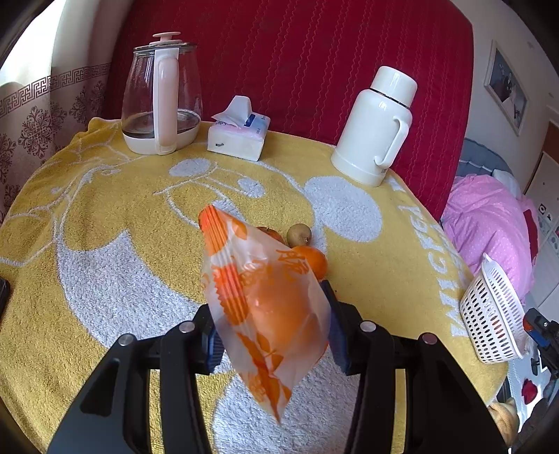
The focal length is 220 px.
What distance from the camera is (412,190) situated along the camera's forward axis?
872 millimetres

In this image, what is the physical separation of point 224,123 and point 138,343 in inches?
13.08

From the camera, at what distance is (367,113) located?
1.058ft

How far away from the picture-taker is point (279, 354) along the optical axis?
0.065m

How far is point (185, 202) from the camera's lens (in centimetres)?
22.8

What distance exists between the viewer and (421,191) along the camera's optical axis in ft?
2.917

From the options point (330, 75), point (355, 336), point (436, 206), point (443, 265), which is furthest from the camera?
point (436, 206)

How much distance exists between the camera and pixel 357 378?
13.7 cm

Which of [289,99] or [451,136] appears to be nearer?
[289,99]

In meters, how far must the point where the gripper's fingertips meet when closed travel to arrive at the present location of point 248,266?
0.060

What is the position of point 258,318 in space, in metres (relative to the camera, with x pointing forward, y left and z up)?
(0.067, 0.006, -0.029)

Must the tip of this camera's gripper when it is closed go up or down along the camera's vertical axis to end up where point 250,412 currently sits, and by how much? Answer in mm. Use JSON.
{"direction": "down", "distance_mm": 88}

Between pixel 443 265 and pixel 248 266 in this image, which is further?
pixel 443 265

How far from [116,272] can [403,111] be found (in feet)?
1.548

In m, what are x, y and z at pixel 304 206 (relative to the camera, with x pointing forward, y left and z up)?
(0.279, -0.036, 0.031)

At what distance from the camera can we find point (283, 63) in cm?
58.7

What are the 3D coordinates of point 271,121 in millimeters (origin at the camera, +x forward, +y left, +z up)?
(692, 19, 387)

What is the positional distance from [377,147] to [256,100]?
499 mm

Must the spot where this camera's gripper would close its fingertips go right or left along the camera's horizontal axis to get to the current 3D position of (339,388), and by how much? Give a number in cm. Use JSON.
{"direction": "right", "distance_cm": 4.9}

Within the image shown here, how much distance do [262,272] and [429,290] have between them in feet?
0.891

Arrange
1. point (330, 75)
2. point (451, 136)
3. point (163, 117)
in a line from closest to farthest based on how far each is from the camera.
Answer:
1. point (163, 117)
2. point (330, 75)
3. point (451, 136)

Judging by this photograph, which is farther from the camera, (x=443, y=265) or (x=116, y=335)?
(x=443, y=265)

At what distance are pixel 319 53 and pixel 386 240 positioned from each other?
2.388 ft

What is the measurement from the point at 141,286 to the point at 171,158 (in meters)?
0.218

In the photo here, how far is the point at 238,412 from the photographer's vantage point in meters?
0.104

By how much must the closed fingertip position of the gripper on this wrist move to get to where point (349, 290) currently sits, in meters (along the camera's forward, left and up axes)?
(0.073, -0.073, -0.026)

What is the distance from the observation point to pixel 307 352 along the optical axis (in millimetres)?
71
